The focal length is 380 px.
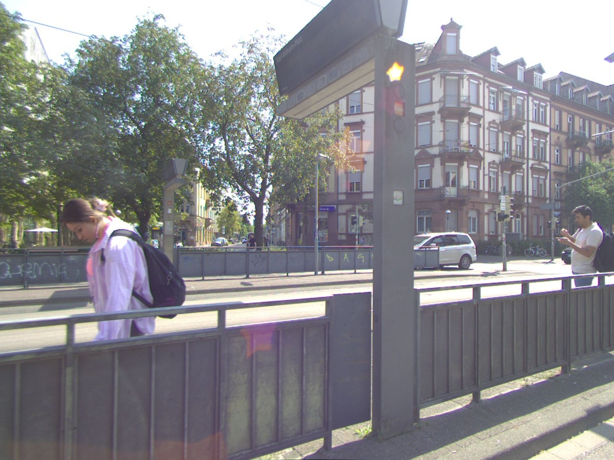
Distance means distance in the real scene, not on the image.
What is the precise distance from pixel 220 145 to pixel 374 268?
20.5 m

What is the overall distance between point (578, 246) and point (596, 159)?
5060 cm

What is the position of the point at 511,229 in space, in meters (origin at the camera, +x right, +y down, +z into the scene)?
(18.39, -0.07, 33.31)

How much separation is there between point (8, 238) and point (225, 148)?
26.6 meters

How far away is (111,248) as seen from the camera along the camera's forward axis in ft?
7.12

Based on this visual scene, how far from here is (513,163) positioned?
35232mm

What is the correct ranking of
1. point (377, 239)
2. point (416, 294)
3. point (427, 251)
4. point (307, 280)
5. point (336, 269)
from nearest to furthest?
point (377, 239), point (416, 294), point (307, 280), point (336, 269), point (427, 251)

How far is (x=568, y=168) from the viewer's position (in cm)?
3972

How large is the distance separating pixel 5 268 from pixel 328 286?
26.4 feet

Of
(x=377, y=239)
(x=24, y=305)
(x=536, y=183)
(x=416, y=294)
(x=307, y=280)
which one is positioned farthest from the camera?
(x=536, y=183)

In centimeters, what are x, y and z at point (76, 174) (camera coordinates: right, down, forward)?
(-1134, -260, 1904)

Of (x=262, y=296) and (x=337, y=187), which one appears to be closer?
(x=262, y=296)

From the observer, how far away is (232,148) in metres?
20.7

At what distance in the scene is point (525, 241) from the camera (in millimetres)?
31289

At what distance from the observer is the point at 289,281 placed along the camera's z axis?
35.8 feet

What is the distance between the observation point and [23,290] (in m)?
8.75

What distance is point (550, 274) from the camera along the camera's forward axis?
14.5 metres

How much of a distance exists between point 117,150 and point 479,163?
2873 centimetres

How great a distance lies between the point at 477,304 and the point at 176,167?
790cm

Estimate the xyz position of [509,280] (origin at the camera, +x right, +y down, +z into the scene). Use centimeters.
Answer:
(694, 165, 1271)

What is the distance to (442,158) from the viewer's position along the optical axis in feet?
105

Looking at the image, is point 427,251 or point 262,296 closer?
point 262,296

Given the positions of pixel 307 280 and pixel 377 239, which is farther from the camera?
pixel 307 280
